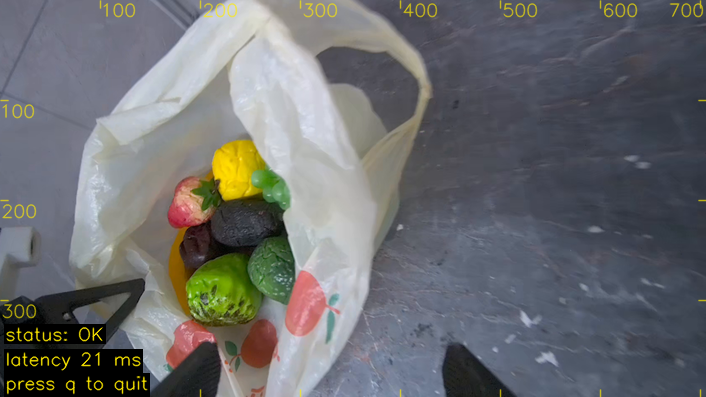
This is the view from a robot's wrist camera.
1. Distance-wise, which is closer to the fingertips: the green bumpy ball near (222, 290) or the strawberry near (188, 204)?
Nearer: the green bumpy ball
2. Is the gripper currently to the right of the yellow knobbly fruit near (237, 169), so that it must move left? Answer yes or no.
Yes.
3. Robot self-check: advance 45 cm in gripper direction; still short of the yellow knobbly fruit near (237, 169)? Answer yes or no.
No.
